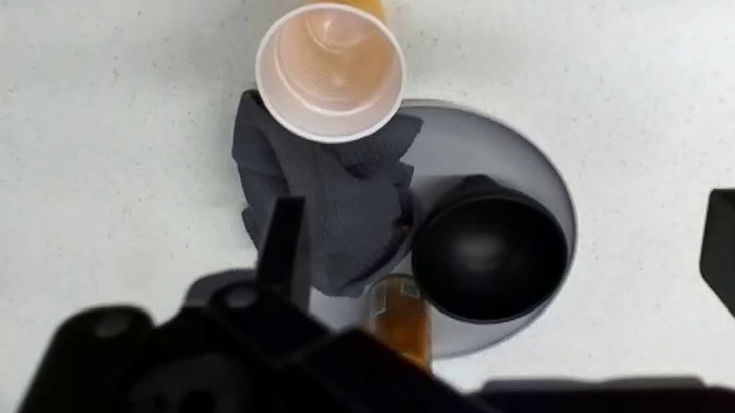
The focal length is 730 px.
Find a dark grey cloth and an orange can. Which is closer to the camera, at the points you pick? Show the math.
Dark grey cloth: at (331, 209), depth ≈ 52.4 cm
Orange can: at (398, 318), depth ≈ 60.8 cm
Compare the depths: 52.4 < 60.8
Closer to the camera: dark grey cloth
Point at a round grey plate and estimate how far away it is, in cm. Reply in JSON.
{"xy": [498, 149], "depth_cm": 59.6}
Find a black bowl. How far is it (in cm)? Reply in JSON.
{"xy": [490, 257], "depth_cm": 60.2}
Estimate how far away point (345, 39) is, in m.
0.56
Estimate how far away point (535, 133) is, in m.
0.59
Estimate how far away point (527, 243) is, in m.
0.59
